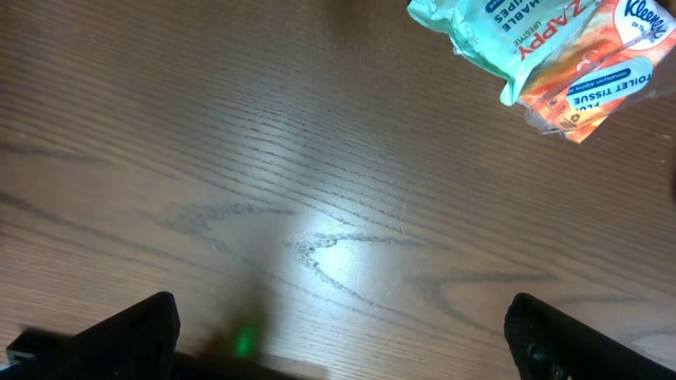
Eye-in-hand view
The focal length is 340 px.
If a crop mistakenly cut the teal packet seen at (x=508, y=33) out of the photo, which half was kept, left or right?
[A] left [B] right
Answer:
A
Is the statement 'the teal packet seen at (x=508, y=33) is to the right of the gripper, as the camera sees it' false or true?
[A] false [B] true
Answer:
B
